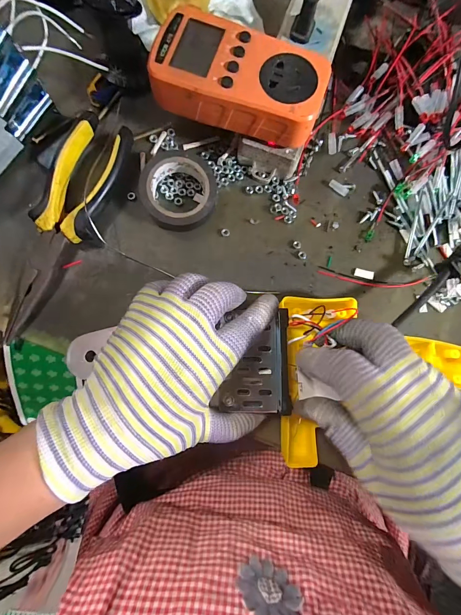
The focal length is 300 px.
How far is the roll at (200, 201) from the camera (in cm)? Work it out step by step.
Opposite edges: (137, 190), (217, 190)
Real span: about 6.7 cm
Apparent span = 217 - 137 = 80 px
Depth = focal length * real span / apparent span = 300 * 6.7 / 80 = 25.1 cm
